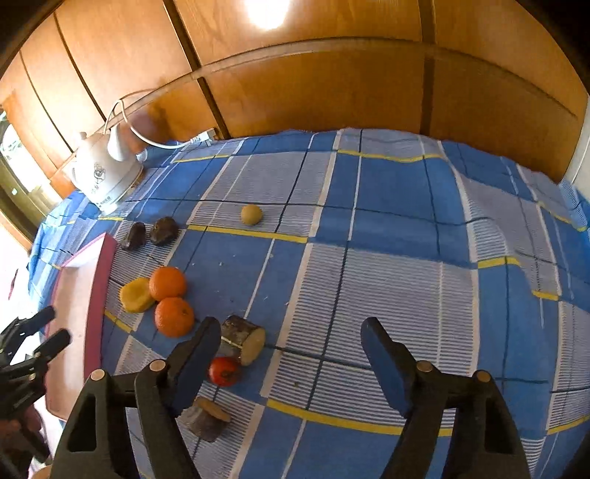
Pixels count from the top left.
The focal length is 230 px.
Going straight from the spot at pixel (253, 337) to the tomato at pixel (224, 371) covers 4.2 cm.
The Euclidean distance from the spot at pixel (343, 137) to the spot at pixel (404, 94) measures 13.5 cm.
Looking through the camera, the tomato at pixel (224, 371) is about 17.4 cm away.
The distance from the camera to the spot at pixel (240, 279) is 24.0 cm.
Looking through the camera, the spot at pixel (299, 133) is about 37.4 cm away.
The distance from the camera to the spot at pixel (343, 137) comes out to 34.3 cm.
